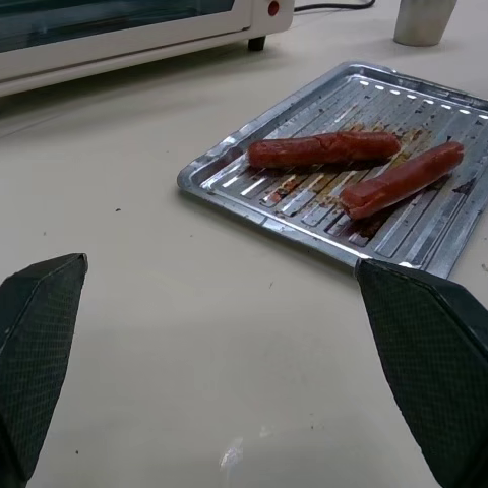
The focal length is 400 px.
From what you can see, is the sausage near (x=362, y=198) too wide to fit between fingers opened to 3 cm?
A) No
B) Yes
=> A
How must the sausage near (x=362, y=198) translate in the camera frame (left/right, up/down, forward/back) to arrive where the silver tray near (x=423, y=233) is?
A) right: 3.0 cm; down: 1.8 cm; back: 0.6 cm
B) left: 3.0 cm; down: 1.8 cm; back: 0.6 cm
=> A
